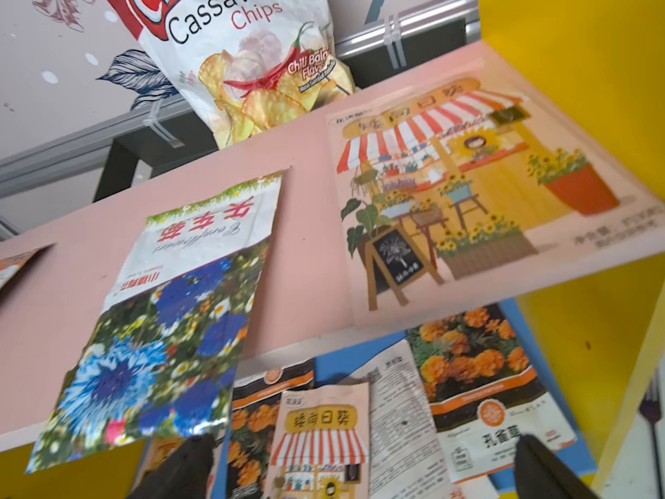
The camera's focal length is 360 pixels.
How far back from the lens is the spot at <650, 151>?
[a] 22.1 centimeters
[b] 12.0 centimeters

b

How far back from the lens is the spot at <576, 29>?
[a] 14.2 centimeters
[b] 27.6 centimeters

a

How far back from the lens is the spot at <656, 411>?
[a] 8.5 centimeters
[b] 85.3 centimeters
[c] 39.6 centimeters
[d] 18.3 centimeters

c

How far back from the lens is the spot at <364, 388>?
[a] 19.3 centimeters
[b] 79.6 centimeters
[c] 39.2 centimeters
[d] 9.5 centimeters

c

How far back from the lens is the spot at <147, 95>?
[a] 47.2 centimeters
[b] 11.2 centimeters
[c] 23.0 centimeters

a

How far back from the lens is the spot at <647, 133>?
[a] 7.4 centimeters
[b] 19.3 centimeters
[c] 11.9 centimeters

c

Can you estimate how far the spot at <656, 411> is from the spot at <147, 95>?
[a] 71.6 centimeters
[b] 37.1 centimeters

a

